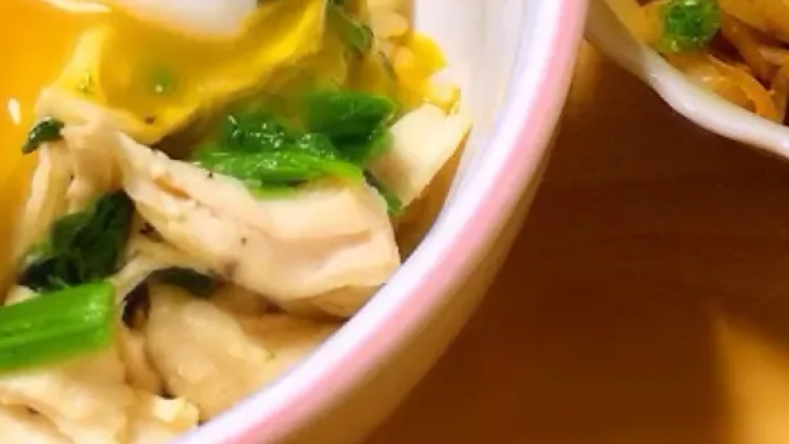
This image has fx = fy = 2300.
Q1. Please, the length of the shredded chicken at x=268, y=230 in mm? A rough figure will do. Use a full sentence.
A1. A ruler laid along the shredded chicken at x=268, y=230 would read about 38 millimetres.

